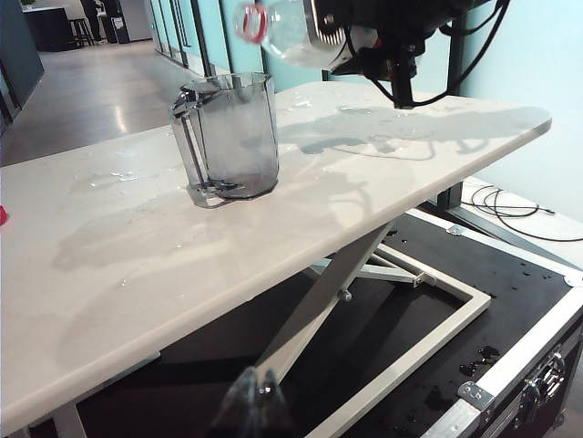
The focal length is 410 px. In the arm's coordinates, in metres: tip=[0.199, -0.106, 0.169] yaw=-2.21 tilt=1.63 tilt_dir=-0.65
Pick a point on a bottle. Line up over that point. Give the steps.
Bottle: pixel (283, 27)
Spot straight below the gripper: below the image
Offset right in the image ≈ 0.002 m
Offset up in the image ≈ 0.339 m
Image right, in the arm's axes = (cos(yaw), sin(yaw)) = (cos(-2.21), sin(-2.21)) = (-0.597, -0.803)
Image up, in the arm's axes = (-sin(yaw), cos(yaw)) = (0.803, -0.597)
Move = offset right · image right + offset up · image up = 0.002 · (-0.597, -0.803) + 0.339 · (0.803, -0.597) = (0.271, -0.204) m
New position = tip + move = (0.199, -0.106) + (0.271, -0.204) = (0.470, -0.310) m
Length of the move = √(0.271² + (-0.204)²) = 0.339 m
Lined up to begin with (within 0.02 m)? 0.339 ≥ 0.02, so no
